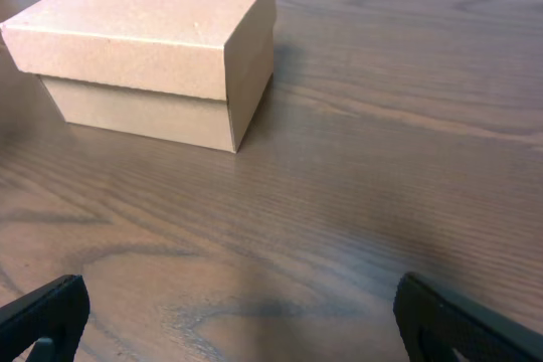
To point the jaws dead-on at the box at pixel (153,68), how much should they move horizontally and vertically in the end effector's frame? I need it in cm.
Left: 6.3 centimetres / up: 4.6 centimetres
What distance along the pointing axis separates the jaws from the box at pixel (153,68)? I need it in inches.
6.9 inches
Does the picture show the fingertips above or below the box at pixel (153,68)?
Below
